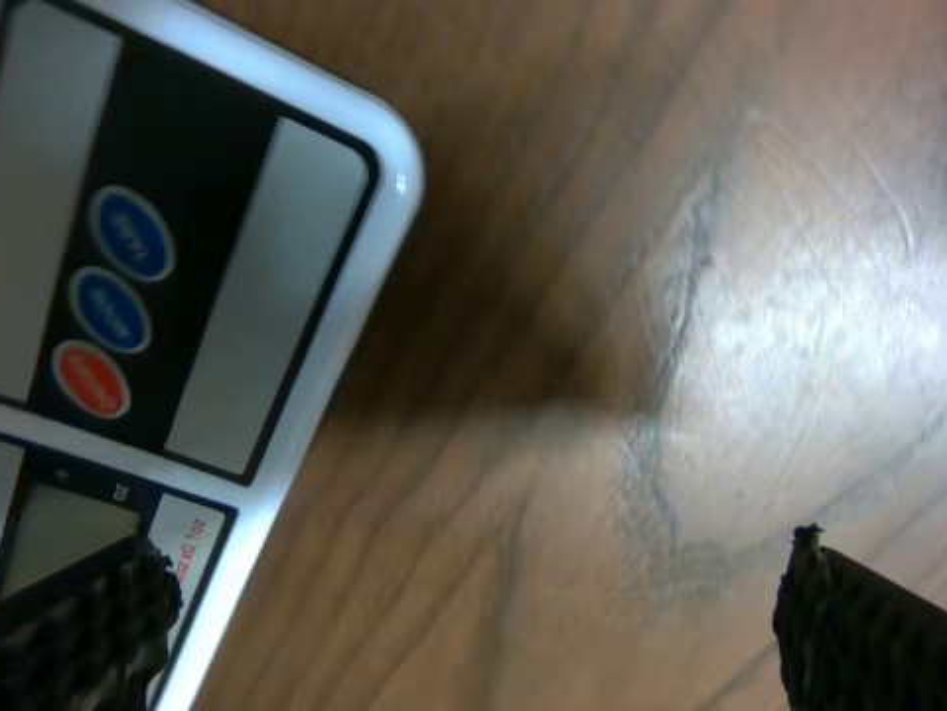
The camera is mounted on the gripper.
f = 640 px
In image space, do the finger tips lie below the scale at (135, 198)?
yes
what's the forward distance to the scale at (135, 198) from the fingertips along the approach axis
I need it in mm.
28 mm
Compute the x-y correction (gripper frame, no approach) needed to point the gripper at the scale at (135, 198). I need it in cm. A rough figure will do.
left by 5 cm / up by 5 cm
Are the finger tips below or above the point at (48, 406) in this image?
below
